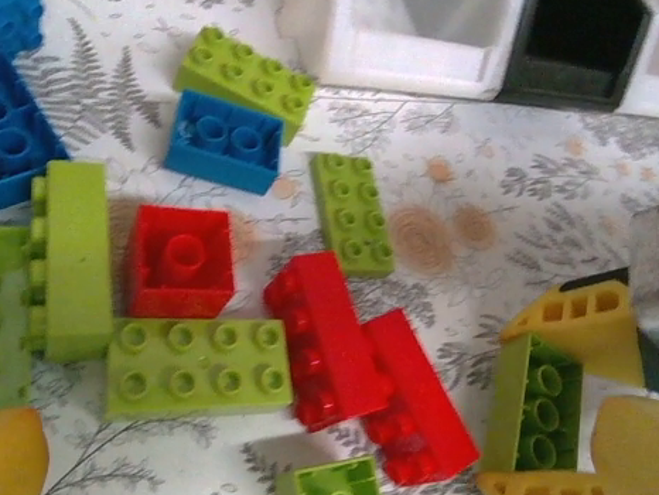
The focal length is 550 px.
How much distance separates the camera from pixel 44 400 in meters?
0.182

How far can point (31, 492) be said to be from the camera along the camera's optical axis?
9.1 centimetres

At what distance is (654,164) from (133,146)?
399mm

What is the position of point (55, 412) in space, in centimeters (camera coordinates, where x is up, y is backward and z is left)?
(-5.5, -18.2, 9.2)

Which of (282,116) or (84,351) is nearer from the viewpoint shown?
(84,351)

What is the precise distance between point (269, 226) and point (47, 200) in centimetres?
9.8

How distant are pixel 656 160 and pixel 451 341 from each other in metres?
0.291

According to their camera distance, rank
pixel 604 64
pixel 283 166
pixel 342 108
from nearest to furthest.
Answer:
pixel 283 166
pixel 342 108
pixel 604 64

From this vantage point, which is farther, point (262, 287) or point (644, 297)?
point (262, 287)

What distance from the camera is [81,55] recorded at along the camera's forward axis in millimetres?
249

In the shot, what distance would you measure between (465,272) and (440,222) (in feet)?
0.099

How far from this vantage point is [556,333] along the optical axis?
24.6 cm

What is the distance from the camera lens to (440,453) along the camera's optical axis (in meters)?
0.205

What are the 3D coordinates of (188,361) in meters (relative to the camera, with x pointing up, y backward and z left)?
(-0.039, -0.190, 0.049)

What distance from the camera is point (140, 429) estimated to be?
192 millimetres

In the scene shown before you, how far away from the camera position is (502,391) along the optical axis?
0.251m

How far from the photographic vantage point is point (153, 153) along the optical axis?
24.3 centimetres

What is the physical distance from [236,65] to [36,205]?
0.381 ft

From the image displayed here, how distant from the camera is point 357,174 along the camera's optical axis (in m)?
0.277

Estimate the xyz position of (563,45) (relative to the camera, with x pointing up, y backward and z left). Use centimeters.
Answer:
(15.4, -42.1, -17.9)

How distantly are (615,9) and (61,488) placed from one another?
0.432 m

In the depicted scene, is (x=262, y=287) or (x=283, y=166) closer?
(x=262, y=287)

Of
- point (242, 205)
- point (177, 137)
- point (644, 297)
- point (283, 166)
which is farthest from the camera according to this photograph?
point (283, 166)
